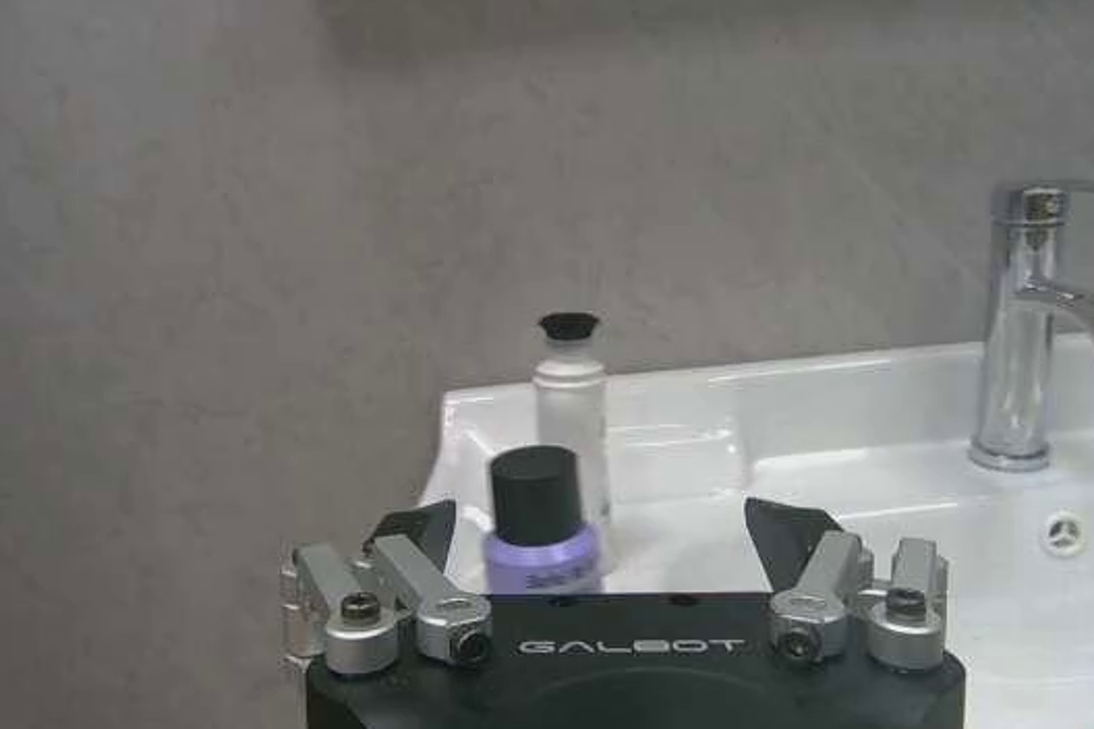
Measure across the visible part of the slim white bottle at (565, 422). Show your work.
Actual span ≈ 3.7 cm
Edge pixels: (538, 423), (606, 422)
Apparent span = √((606 − 538)² + (423 − 422)²) = 68 px
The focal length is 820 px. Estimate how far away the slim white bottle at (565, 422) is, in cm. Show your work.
Depth = focal length × actual span ÷ apparent span = 820 × 3.7 ÷ 68 = 44.6 cm
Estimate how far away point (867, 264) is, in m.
0.585
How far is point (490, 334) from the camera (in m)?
0.597
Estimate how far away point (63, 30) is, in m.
0.553
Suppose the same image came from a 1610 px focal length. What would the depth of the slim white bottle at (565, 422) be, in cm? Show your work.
Depth = focal length × actual span ÷ apparent span = 1610 × 3.7 ÷ 68 = 87.6 cm
